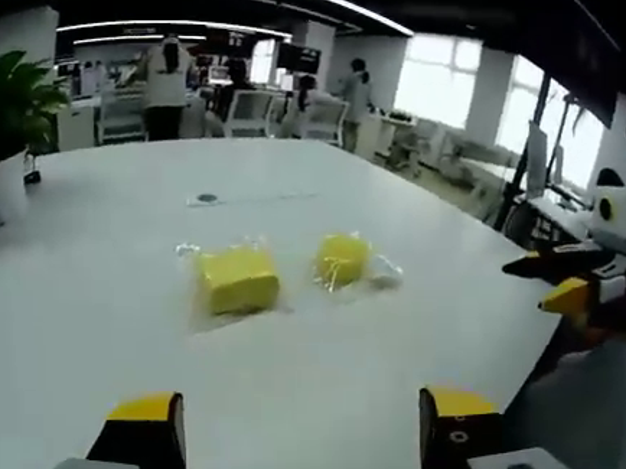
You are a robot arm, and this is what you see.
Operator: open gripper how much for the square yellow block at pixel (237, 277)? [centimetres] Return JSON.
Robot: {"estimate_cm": 8.5}
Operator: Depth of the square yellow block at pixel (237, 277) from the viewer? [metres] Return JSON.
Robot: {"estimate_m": 0.332}
